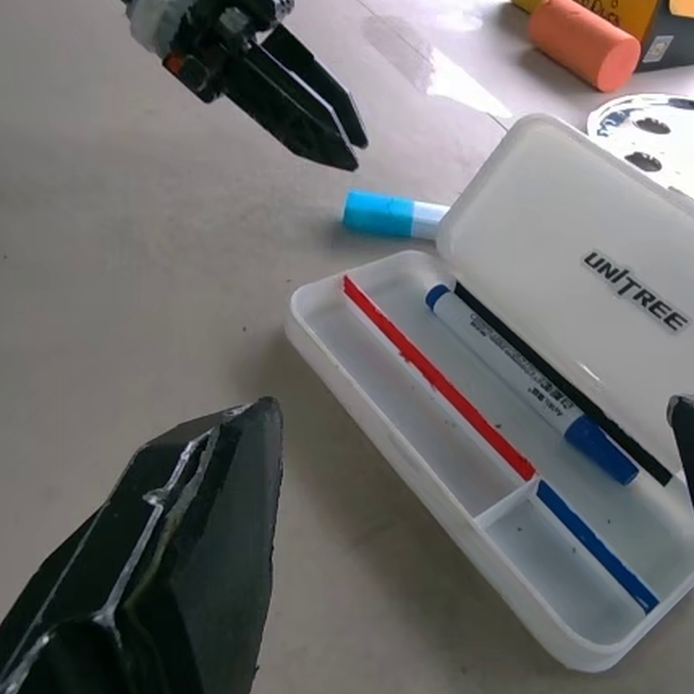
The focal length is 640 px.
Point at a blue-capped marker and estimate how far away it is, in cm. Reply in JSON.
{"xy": [510, 366], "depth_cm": 27.8}
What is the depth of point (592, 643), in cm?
19.6
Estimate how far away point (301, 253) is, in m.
0.325
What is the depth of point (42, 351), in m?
0.260
